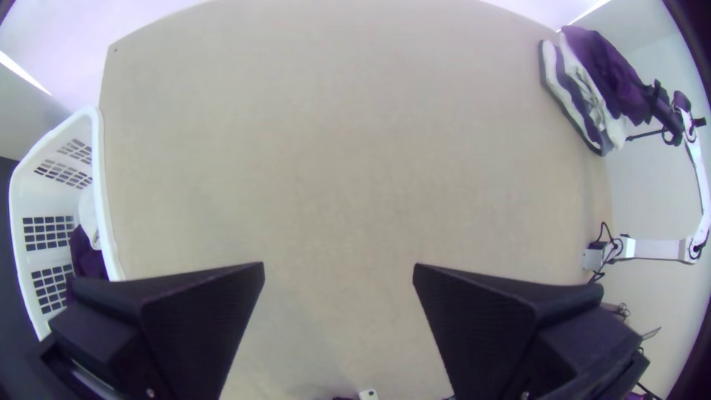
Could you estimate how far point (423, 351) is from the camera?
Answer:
About 12.4 inches from the camera.
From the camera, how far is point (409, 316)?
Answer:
Somewhere near 12.4 inches.
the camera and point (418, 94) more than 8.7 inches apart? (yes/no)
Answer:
yes
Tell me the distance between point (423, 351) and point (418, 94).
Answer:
That's roughly 14.8 inches.
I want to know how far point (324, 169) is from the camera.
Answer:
It's roughly 12.0 inches from the lens.
